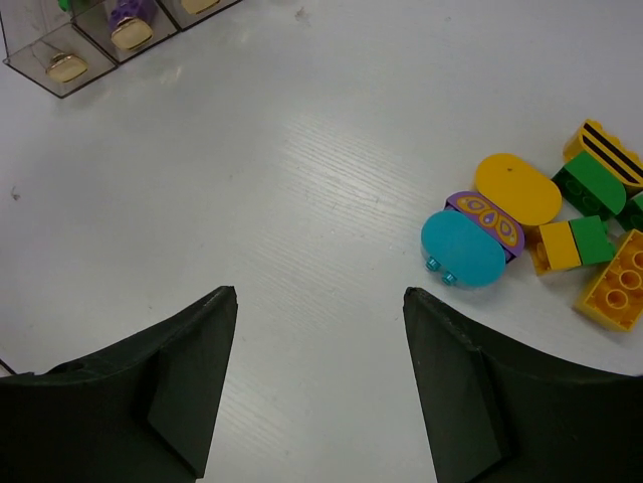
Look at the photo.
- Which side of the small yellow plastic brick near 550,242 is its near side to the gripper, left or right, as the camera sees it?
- Left.
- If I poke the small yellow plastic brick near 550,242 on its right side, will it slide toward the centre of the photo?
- Yes.
